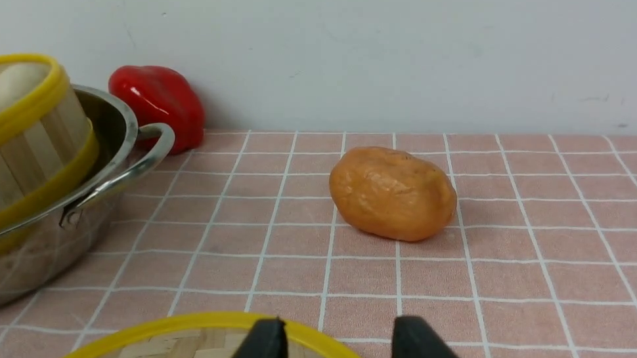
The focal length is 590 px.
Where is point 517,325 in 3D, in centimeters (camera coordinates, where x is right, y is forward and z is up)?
(11.8, 35.2, -8.7)

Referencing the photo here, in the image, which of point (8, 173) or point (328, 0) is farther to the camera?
point (328, 0)

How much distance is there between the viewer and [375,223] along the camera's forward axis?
0.420 meters

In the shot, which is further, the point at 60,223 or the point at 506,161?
the point at 506,161

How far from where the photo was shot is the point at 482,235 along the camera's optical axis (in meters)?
0.434

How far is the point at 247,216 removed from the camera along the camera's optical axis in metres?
0.476

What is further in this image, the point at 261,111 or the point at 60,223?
the point at 261,111

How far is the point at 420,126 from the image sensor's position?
1.933 ft

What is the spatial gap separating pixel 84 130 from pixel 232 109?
8.05 inches

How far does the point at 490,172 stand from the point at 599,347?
20.7cm

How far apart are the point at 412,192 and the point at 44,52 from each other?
42.3cm

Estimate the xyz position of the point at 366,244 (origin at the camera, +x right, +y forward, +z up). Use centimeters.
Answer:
(3.5, 43.3, -4.8)

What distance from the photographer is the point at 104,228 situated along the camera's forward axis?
43.1 cm

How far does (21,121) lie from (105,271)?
11.9 cm

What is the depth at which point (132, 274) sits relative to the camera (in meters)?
0.418

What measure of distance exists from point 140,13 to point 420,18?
263 millimetres

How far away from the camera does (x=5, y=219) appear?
365 mm

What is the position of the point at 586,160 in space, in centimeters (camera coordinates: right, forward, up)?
(23.3, 52.2, 1.5)

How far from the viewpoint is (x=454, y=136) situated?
0.574 metres

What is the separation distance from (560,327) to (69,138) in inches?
13.16

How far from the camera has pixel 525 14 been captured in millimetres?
525
